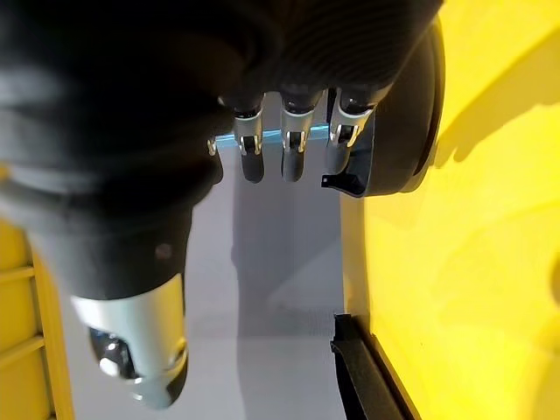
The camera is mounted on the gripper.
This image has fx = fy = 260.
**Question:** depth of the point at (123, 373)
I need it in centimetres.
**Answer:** Roughly 10.0 cm.

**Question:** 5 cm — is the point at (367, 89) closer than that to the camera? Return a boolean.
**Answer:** false

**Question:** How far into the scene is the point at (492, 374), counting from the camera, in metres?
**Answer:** Maybe 0.144 m.

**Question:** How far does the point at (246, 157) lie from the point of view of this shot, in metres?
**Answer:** Looks like 0.167 m.

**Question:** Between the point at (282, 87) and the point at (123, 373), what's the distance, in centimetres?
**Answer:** That's roughly 11.3 cm.

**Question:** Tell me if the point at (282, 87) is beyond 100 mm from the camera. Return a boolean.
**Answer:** false

